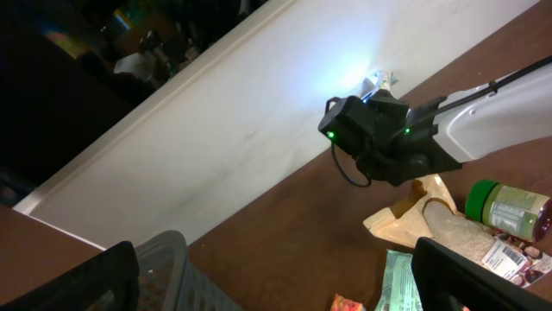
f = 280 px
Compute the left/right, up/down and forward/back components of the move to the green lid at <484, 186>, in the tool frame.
Right 309 millimetres / down 149 millimetres / forward 281 millimetres
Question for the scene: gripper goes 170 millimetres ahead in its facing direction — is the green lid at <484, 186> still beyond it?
Yes
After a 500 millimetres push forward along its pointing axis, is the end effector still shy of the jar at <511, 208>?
No
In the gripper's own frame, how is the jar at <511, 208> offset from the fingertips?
Right 316 millimetres / down 156 millimetres / forward 235 millimetres
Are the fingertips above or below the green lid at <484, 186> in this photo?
Below
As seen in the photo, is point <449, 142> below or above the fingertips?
Above
